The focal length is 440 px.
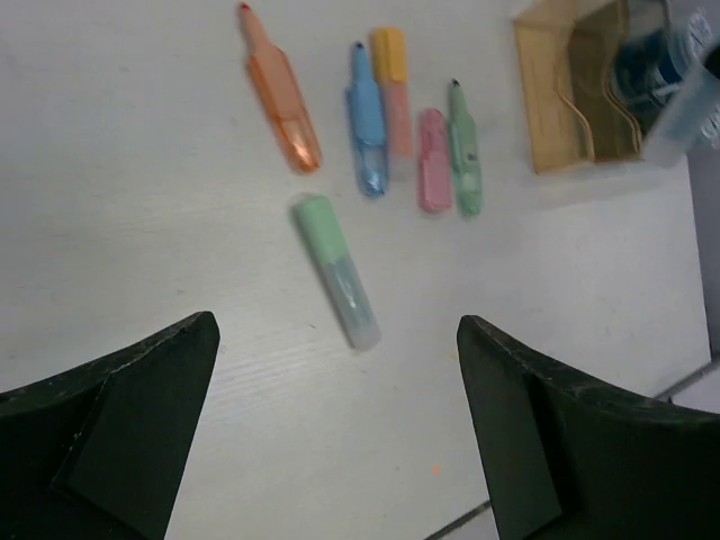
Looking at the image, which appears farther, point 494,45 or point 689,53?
point 689,53

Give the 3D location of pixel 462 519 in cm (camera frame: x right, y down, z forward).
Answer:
(9.9, 21.7, 38.8)

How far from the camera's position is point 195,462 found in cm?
28.0

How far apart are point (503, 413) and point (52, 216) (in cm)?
25.6

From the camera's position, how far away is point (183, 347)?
0.122 metres

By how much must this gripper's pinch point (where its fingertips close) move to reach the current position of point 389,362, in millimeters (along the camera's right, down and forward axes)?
(36, 54, 204)

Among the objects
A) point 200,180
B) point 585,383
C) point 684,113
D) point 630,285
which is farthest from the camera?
point 630,285

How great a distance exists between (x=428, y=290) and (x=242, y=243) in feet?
0.528

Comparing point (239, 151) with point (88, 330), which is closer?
point (88, 330)

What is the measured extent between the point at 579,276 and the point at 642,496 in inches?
18.31

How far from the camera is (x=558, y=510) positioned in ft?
0.251

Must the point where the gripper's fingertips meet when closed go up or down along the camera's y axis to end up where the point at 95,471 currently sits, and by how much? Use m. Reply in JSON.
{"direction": "down", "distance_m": 0.020}

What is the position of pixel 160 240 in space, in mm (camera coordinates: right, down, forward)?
(-118, -21, 272)

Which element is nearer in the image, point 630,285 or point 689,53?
point 689,53

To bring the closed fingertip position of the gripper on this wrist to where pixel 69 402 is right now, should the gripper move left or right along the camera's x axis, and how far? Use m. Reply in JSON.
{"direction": "left", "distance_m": 0.043}

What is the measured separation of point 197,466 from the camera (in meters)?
0.281

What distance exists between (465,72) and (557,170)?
13.2 centimetres

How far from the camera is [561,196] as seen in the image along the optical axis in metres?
0.460

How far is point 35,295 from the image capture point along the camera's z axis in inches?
9.47

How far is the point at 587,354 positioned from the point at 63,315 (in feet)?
1.589

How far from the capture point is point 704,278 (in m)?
0.638

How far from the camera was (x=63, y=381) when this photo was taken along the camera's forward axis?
87 millimetres

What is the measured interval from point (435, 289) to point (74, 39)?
0.302 metres

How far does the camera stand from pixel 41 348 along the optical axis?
0.242 metres

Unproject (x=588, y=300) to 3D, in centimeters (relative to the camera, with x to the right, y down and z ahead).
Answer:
(26.0, 2.9, 48.0)

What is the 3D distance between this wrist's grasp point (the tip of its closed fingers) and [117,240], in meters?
0.178

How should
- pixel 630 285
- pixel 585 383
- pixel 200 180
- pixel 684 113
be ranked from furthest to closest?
pixel 630 285, pixel 684 113, pixel 200 180, pixel 585 383
